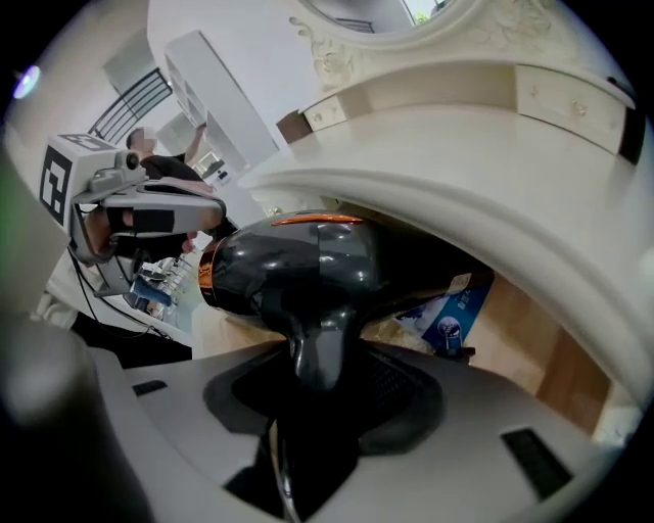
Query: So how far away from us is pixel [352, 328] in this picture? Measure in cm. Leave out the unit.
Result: 8.3
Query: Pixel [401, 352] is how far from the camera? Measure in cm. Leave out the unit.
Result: 7.0
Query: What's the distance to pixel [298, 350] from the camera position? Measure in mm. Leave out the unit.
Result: 84
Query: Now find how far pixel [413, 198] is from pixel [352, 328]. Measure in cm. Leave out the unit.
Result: 7.5
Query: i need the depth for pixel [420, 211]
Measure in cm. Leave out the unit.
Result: 6.5
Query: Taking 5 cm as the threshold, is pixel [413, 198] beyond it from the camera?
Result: yes
